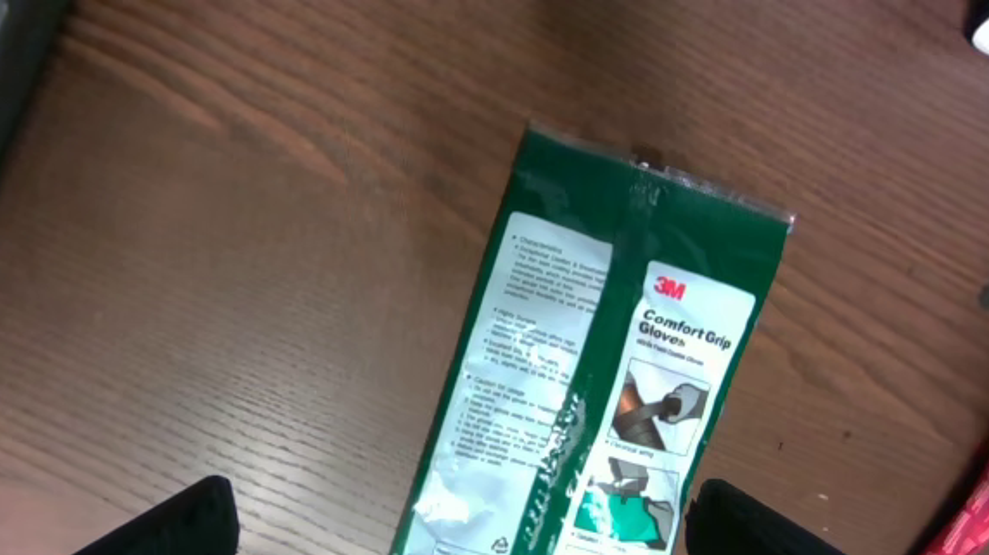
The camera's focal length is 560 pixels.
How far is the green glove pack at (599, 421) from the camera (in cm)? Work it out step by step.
Real size: about 13.4 cm
Opposite edges: (449, 372), (699, 454)
Size in pixels = sqrt((699 - 449)^2 + (454 - 372)^2) = 263 px
Depth = focal length * real size / size in pixels = 560 * 13.4 / 263 = 28.5 cm
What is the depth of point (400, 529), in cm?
26.8
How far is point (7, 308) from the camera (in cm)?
24.9
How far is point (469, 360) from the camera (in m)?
0.263
